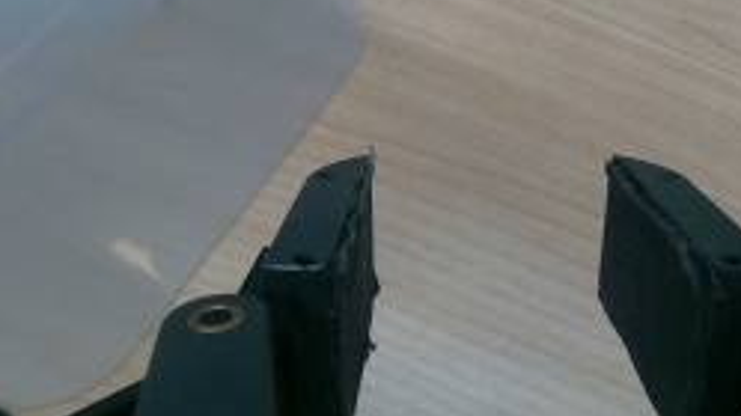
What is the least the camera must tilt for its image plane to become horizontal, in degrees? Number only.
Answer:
31
